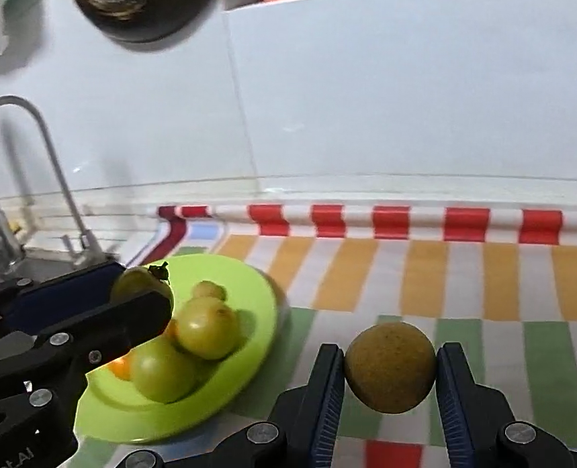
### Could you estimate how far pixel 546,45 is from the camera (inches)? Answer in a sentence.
Relative to the camera, pixel 546,45 sits at a depth of 10.8 inches.

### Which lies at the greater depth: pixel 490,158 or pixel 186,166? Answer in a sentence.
Comparing pixel 490,158 with pixel 186,166, the object at greater depth is pixel 186,166.

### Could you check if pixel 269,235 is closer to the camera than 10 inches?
Nope

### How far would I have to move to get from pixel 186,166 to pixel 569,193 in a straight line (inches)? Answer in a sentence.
The distance from pixel 186,166 to pixel 569,193 is 16.8 inches.

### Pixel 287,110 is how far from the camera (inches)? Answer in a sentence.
In this image, the depth of pixel 287,110 is roughly 16.0 inches.

